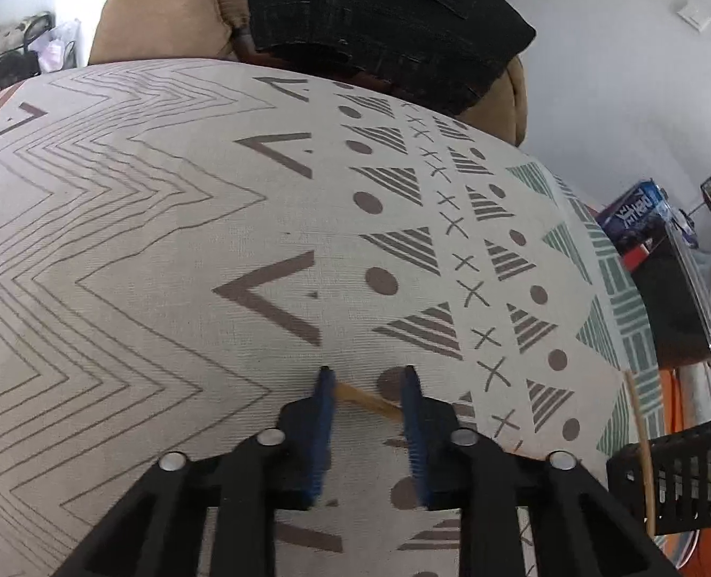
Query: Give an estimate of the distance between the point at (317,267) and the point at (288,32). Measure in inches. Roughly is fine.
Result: Roughly 9 inches in a straight line.
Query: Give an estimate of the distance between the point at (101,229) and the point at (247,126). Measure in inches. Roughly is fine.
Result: Roughly 4 inches in a straight line.
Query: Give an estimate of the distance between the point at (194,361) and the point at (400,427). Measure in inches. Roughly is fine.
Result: Roughly 3 inches in a straight line.
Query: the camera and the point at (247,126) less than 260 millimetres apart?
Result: yes
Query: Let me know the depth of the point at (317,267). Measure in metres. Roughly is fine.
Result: It's roughly 0.14 metres from the lens.
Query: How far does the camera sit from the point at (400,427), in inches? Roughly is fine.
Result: Approximately 5 inches.
